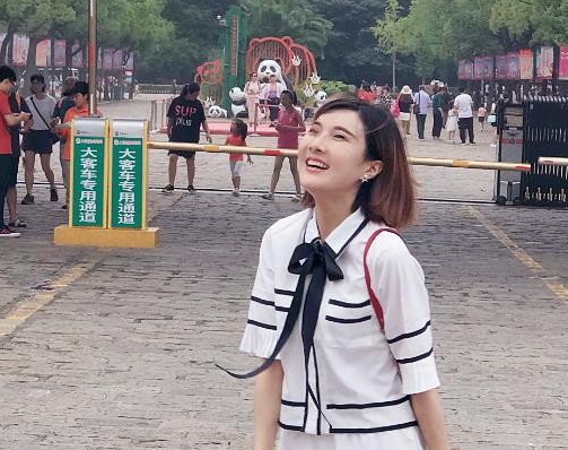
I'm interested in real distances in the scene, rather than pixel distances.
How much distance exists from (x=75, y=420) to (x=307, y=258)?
4.26 m

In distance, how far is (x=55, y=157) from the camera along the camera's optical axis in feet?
102

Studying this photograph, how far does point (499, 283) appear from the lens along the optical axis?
1360cm

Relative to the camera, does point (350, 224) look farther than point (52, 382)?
No

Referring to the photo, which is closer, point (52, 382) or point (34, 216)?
point (52, 382)

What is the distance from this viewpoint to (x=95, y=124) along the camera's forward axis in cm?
1547

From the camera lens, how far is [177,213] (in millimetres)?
19835

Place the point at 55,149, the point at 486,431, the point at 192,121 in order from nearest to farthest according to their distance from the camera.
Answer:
the point at 486,431 < the point at 192,121 < the point at 55,149

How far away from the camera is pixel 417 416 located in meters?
3.47

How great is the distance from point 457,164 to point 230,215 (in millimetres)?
3811

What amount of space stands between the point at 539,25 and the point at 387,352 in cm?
6486

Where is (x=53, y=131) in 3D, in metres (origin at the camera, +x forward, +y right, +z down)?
(19.27, -2.80, -1.13)

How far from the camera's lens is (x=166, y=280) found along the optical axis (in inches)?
515

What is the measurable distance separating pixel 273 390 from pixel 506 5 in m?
68.9

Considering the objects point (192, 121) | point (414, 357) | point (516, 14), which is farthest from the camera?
point (516, 14)

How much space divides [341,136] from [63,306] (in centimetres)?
806

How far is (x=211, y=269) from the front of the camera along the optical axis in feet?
45.8

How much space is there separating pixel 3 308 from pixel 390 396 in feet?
26.4

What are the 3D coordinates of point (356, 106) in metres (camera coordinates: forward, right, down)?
(3.58, 0.16, -0.27)

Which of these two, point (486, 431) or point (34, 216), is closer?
point (486, 431)

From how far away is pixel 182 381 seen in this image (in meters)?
8.58

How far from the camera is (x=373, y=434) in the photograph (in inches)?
135

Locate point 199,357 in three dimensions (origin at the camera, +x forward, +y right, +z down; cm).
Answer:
(936, -50, 78)
